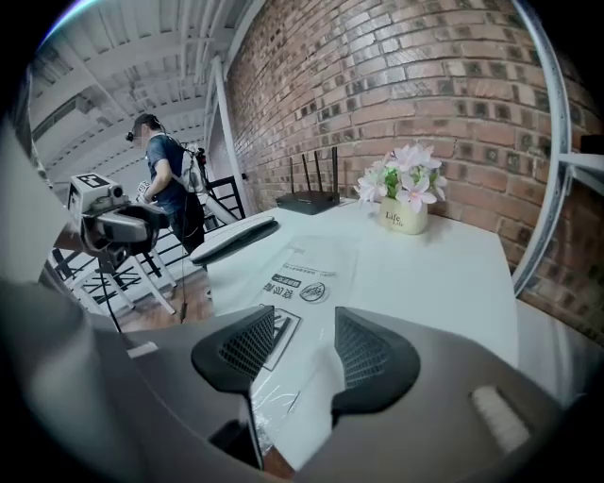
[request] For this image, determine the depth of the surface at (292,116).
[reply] 67.1 centimeters
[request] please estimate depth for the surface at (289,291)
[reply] 21.5 centimeters
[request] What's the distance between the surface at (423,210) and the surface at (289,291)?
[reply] 33.3 centimeters
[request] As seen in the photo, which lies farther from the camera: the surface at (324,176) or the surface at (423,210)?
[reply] the surface at (324,176)
